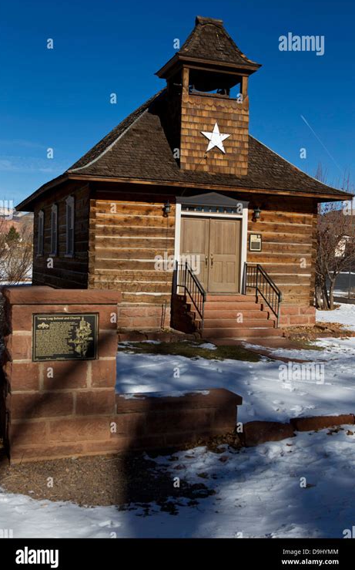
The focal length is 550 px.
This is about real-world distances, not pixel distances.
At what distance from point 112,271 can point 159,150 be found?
359 centimetres

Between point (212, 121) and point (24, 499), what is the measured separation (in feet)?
39.4

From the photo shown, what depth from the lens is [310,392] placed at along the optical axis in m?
7.56

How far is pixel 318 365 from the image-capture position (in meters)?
9.79

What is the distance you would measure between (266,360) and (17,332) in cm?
578

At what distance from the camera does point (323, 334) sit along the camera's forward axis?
46.2ft

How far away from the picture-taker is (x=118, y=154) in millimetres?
13839

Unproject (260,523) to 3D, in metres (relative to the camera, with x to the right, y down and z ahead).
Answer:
(0.63, 1.81, 4.20)

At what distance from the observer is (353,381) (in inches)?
332

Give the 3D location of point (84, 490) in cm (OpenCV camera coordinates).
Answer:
(-83, 182, 490)

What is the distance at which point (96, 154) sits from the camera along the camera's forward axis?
15220 millimetres

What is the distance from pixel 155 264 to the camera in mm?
14021

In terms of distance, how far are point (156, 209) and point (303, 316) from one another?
5132mm

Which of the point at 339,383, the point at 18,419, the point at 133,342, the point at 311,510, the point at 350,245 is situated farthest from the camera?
the point at 350,245

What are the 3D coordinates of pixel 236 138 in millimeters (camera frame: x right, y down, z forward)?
(1589, -3973, 14987)

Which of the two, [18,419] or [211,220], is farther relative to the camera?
[211,220]

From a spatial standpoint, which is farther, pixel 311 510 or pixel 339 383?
pixel 339 383

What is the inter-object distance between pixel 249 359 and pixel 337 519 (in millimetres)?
5999

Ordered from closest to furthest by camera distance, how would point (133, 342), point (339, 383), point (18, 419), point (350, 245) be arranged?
point (18, 419)
point (339, 383)
point (133, 342)
point (350, 245)

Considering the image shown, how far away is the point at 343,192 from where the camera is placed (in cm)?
1501

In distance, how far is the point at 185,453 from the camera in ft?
19.1

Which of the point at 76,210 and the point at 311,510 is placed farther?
the point at 76,210

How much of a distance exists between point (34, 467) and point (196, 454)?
1640 millimetres
